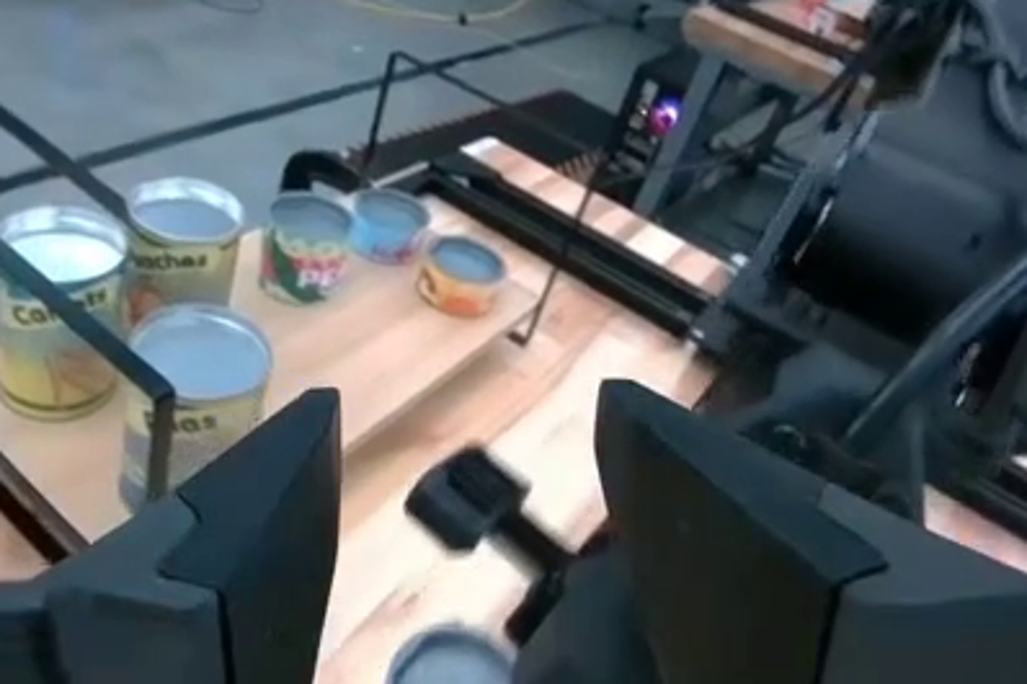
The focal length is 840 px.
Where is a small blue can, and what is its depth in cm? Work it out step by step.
Position in the image: (390, 215)
Endpoints: (387, 264), (393, 192)
Size in pixels = √((393 − 387)² + (264 − 192)²) = 72 px
Actual size ≈ 6.3 cm
Distance from the camera = focal length × actual size ÷ size in pixels = 840 × 6.3 ÷ 72 = 73.5 cm
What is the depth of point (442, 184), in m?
0.888
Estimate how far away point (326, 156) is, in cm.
81.7
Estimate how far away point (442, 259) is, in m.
0.645
